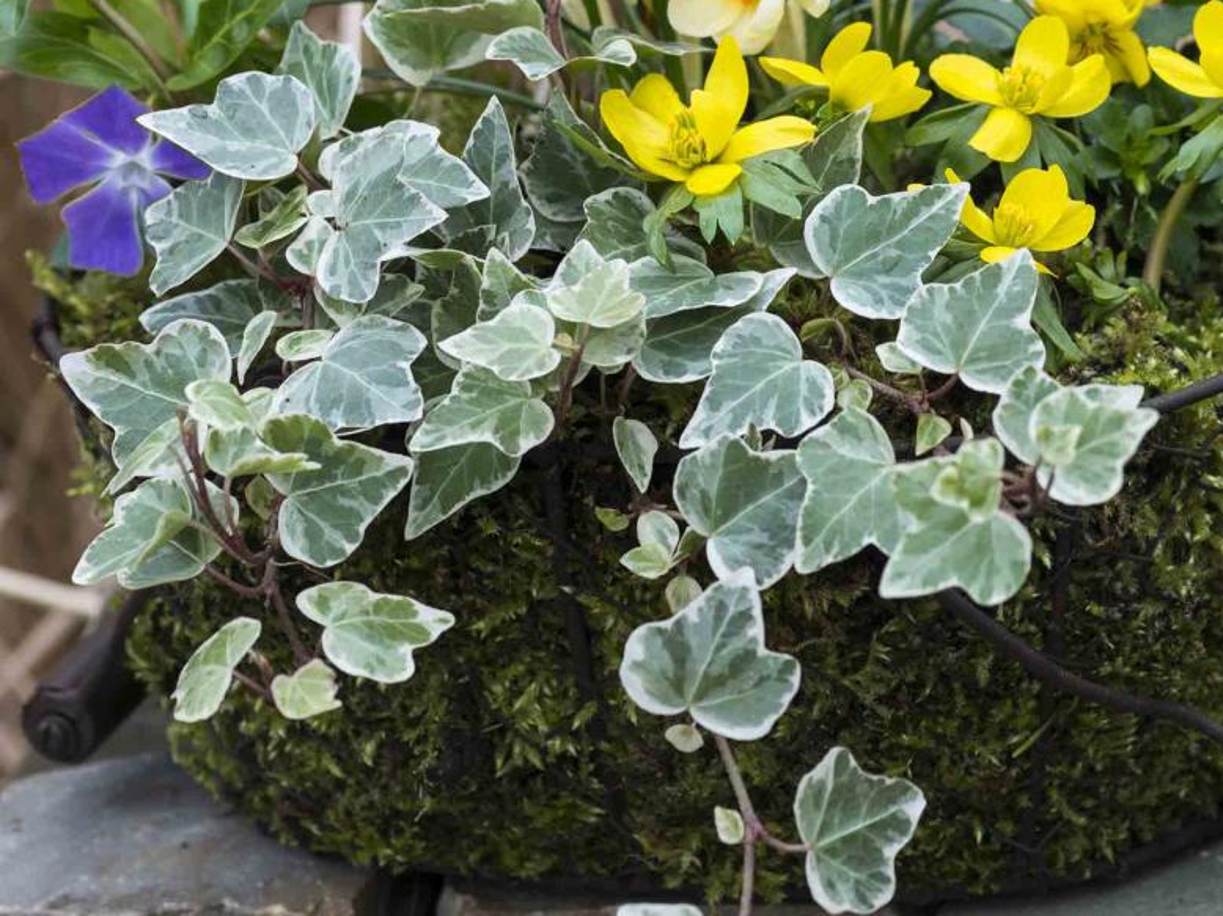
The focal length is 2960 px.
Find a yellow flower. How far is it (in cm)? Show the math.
Location: (698, 128)
Edges: (604, 123), (816, 129)
Apparent size = √((816 − 604)² + (129 − 123)²) = 212 px
Physical size ≈ 4.0 cm
Depth = focal length × physical size ÷ apparent size = 2960 × 4.0 ÷ 212 = 55.8 cm
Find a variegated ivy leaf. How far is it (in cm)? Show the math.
Location: (712, 665)
Edges: (624, 648), (799, 681)
Apparent size = √((799 − 624)² + (681 − 648)²) = 178 px
Physical size ≈ 3.2 cm
Depth = focal length × physical size ÷ apparent size = 2960 × 3.2 ÷ 178 = 53.2 cm
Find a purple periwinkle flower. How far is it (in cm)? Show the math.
Location: (106, 175)
Edges: (95, 95), (117, 274)
Apparent size = √((117 − 95)² + (274 − 95)²) = 180 px
Physical size ≈ 3.7 cm
Depth = focal length × physical size ÷ apparent size = 2960 × 3.7 ÷ 180 = 60.8 cm
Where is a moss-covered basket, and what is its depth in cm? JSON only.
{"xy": [866, 662], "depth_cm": 55.3}
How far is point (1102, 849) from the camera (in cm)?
58.7
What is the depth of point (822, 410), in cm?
53.2
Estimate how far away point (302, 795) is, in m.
0.595
